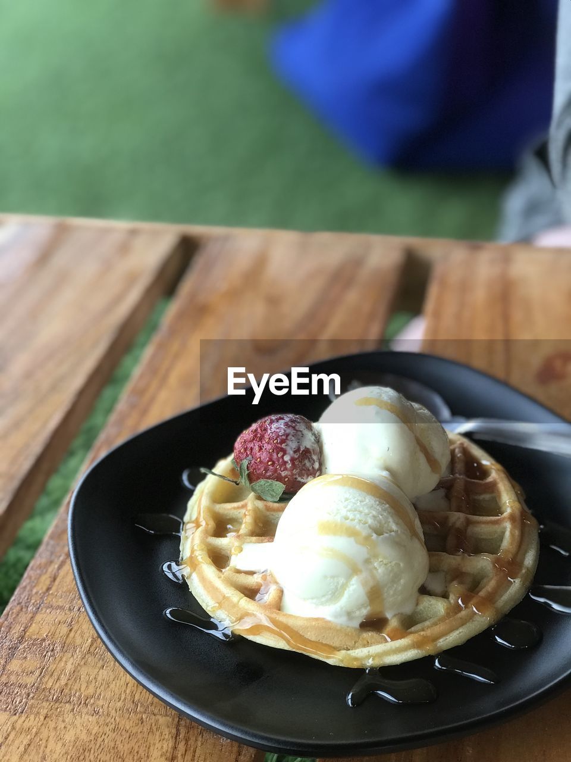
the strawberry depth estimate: 19.8 inches.
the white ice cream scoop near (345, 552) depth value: 18.3 inches.
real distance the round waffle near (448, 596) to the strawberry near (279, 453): 3.5 inches.
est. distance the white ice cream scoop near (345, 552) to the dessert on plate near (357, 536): 0.3 inches.
